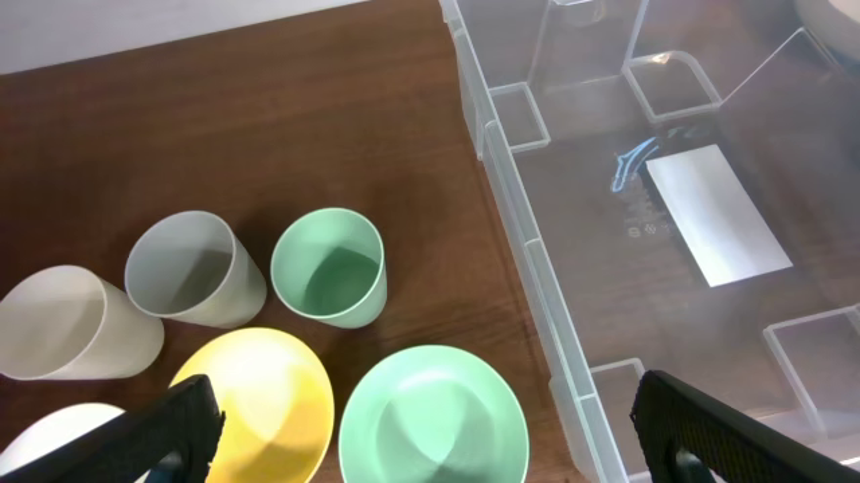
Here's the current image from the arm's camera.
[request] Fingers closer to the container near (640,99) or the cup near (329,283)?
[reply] The cup
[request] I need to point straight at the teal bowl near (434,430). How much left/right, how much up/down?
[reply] 0.3 cm right, then 19.2 cm down
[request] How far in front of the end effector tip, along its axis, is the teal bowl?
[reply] 15.6 cm
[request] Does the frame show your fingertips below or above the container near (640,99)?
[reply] Below
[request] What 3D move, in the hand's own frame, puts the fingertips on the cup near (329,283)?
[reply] 8.5 cm left, then 12.0 cm down, then 24.2 cm forward
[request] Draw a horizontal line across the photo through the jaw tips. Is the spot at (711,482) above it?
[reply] No
